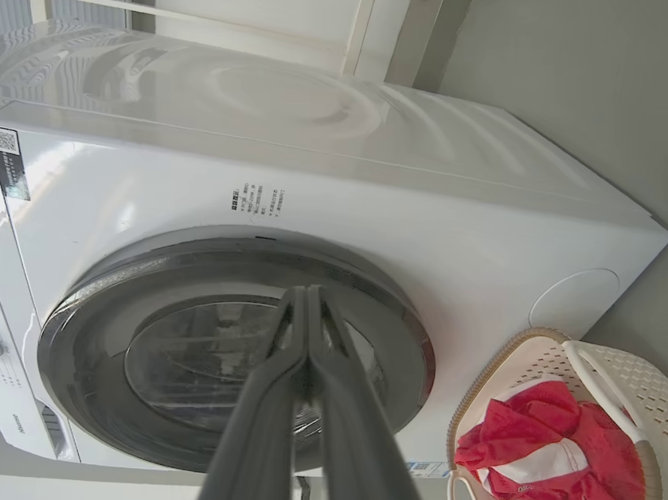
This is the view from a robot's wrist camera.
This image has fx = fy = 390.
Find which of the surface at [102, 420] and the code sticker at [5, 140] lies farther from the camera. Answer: It's the surface at [102, 420].
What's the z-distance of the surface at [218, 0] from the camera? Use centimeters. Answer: I'd say 98.2 cm.
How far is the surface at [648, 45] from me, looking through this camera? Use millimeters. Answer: That's 503 mm.
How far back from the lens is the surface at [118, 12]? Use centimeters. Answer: 92.2 cm from the camera.
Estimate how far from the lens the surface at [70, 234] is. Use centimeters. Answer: Its depth is about 36.0 cm.
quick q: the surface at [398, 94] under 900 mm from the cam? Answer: yep
